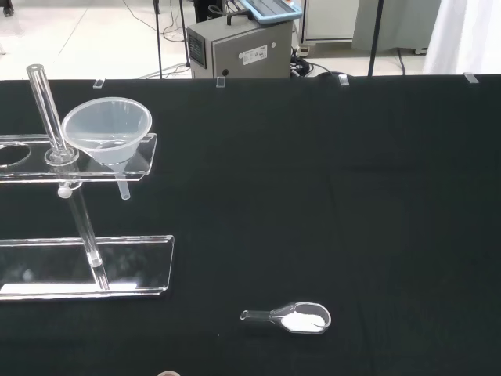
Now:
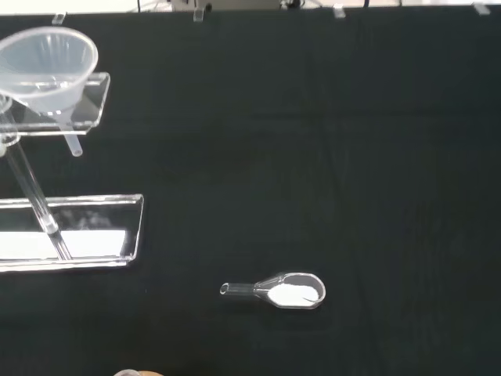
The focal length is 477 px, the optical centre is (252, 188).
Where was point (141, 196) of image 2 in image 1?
[172, 236]
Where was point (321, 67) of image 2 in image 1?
[327, 129]
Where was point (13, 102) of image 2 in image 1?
[81, 154]
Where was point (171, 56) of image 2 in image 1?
[197, 118]
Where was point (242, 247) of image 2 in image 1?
[259, 281]
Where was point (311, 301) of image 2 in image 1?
[320, 326]
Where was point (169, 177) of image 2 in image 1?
[195, 220]
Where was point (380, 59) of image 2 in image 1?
[379, 123]
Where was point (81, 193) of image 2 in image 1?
[121, 234]
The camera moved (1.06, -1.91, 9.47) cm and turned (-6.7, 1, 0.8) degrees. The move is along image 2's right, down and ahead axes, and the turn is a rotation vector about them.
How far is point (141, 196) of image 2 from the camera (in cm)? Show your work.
Match in image 1: (172, 236)
Lens distortion: small
Corrected for the turn = (172, 236) rotated by (6.7, -1, -0.8) degrees = (164, 181)
Shift in x = 164 − 141 = 23 px
Pixels from centre = 164 − 252 = -88 px
Depth = (focal length × move right − pixels from centre × move ahead) / shift = (477 × 1.06 − (-88) × 9.47) / 23 = (505.62 − (-833.36)) / 23 = 1338.98 / 23 = 58.2 cm
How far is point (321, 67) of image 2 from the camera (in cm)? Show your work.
Match in image 1: (327, 129)
Lens distortion: small
Corrected for the turn = (327, 129) rotated by (6.7, -1, -0.8) degrees = (319, 70)
Shift in y = 70 − 67 = 3 px, too small to triangulate
Estimated depth ≈ 79.6 cm
